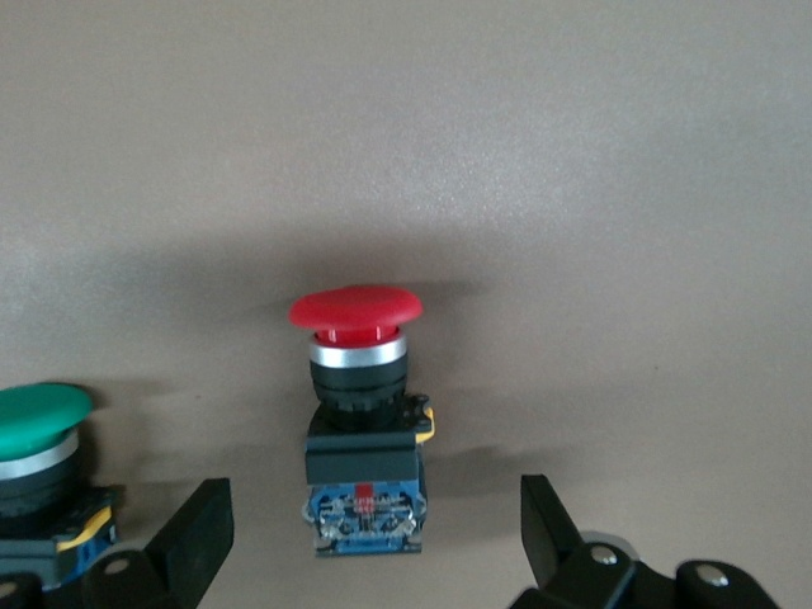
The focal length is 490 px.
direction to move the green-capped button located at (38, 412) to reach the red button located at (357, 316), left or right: right
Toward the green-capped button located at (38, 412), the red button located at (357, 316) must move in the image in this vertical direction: down.
